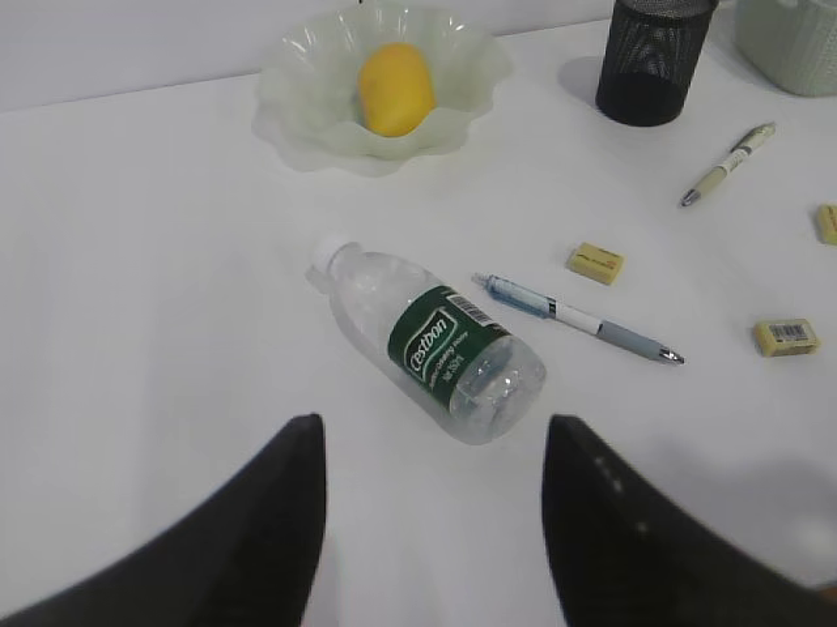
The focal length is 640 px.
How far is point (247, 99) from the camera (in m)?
0.622
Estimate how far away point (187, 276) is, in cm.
47.4
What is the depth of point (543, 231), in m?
0.493
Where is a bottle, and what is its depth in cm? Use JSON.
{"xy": [480, 371], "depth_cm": 35.3}
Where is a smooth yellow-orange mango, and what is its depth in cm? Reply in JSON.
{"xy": [394, 79], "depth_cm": 53.9}
